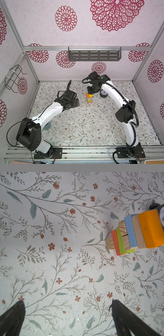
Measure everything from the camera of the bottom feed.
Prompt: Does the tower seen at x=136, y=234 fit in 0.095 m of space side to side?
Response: Yes

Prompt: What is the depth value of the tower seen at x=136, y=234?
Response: Approximately 175 mm.

